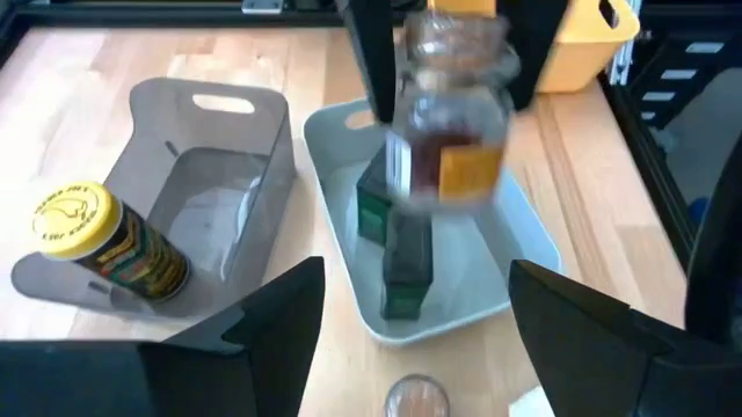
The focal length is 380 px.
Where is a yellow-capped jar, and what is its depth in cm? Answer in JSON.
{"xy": [91, 232], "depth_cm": 21.6}
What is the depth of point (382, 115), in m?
0.113
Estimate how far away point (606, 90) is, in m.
0.446
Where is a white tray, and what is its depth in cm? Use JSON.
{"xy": [480, 241], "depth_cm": 33.5}
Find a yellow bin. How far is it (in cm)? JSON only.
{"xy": [588, 41], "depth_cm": 36.2}
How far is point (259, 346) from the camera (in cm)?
6.2
